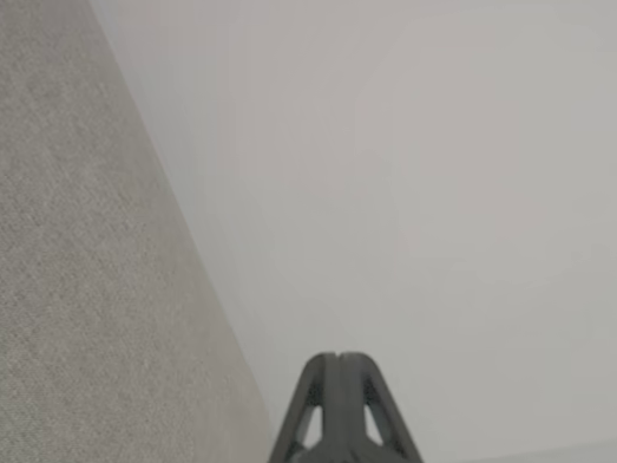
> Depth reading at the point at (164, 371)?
33.1 centimeters.
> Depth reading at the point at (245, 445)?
43.2 centimeters.
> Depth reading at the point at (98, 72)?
35.8 centimeters.
